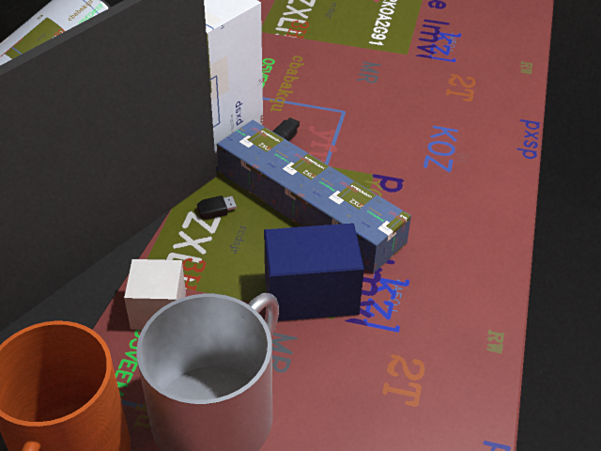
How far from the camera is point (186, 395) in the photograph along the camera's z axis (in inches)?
26.21

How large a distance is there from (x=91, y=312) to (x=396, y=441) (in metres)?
0.269

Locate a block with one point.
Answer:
(314, 271)

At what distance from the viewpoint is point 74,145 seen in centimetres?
66.8

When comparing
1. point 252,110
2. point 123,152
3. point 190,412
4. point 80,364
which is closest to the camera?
point 190,412

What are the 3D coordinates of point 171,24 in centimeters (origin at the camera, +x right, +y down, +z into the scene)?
(-10.1, -15.7, 68.5)

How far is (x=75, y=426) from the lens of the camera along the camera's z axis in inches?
21.54

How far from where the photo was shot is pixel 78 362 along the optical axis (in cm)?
61.9

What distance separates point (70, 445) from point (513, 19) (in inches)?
28.80

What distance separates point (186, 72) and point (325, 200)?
16.2 centimetres

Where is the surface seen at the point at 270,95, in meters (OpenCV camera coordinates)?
(-0.031, -0.138, 0.929)

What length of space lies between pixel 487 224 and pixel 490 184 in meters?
0.054

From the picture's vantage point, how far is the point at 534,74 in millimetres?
962

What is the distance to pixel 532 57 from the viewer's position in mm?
984

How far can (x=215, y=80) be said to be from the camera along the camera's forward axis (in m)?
0.780

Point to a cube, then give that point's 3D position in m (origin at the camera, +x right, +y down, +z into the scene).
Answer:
[152,288], at (-0.116, 0.050, 0.690)

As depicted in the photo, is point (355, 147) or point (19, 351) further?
point (355, 147)

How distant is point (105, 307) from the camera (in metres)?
0.726

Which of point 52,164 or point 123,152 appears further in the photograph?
point 123,152
